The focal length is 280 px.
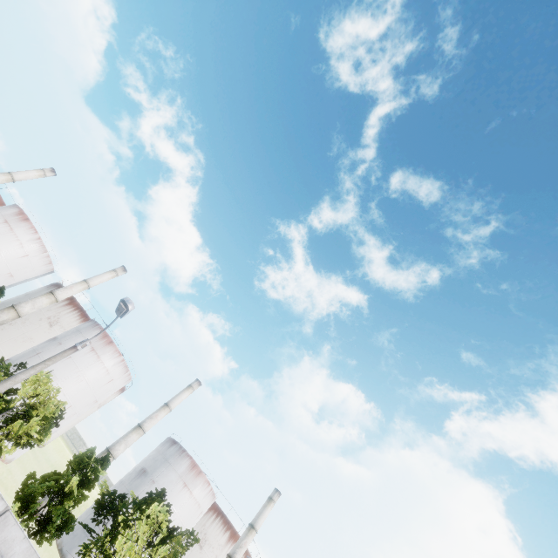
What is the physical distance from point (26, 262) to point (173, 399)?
3348 cm

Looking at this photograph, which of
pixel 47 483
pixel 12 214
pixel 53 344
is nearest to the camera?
pixel 47 483

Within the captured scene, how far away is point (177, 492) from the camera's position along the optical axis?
41250 mm

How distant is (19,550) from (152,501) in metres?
8.52

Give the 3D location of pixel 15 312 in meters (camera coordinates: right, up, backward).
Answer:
(-37.93, -4.83, -40.12)

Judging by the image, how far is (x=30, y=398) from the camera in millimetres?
18531

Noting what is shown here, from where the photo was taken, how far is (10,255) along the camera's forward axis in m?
44.6

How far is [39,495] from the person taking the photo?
61.3 feet

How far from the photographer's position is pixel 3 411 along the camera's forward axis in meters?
18.7

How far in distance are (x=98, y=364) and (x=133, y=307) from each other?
42508 mm

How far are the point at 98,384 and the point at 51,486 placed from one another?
28.8 meters

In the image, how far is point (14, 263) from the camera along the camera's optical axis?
148 ft

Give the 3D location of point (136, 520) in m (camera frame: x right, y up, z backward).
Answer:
(-9.19, -15.54, -17.98)

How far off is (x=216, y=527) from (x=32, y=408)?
76434 millimetres

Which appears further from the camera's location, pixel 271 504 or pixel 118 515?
pixel 271 504

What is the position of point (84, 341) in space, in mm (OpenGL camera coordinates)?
(-7203, -2304, -10312)

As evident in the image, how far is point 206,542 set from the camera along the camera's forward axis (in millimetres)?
69125

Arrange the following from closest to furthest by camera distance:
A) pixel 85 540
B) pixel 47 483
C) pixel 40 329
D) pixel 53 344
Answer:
pixel 47 483
pixel 85 540
pixel 53 344
pixel 40 329

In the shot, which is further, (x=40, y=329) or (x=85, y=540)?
(x=40, y=329)

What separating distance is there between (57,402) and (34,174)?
5180 cm

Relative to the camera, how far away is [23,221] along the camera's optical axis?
4603 cm

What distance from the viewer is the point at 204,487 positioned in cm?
4353

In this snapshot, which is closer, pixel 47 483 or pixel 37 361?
pixel 47 483
